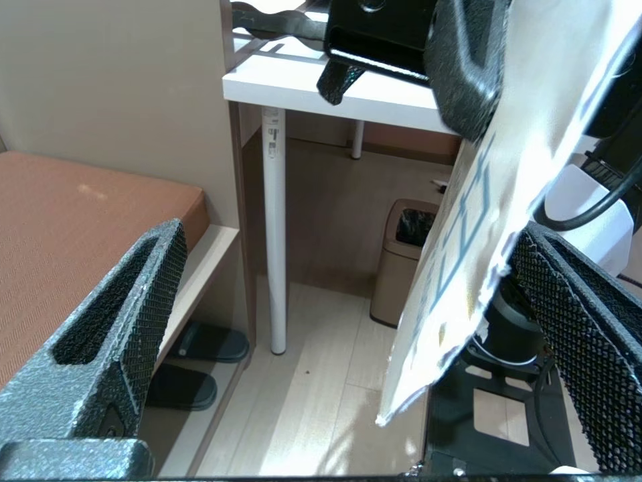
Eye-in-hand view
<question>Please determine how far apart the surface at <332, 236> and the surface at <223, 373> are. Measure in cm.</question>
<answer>62.7 centimeters</answer>
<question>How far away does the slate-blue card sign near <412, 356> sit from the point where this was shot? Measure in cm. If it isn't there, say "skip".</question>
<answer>skip</answer>
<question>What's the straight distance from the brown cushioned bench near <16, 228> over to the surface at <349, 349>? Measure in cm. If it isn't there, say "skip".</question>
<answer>77.3 centimeters</answer>
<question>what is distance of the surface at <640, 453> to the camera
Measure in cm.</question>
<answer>7.6 centimeters</answer>
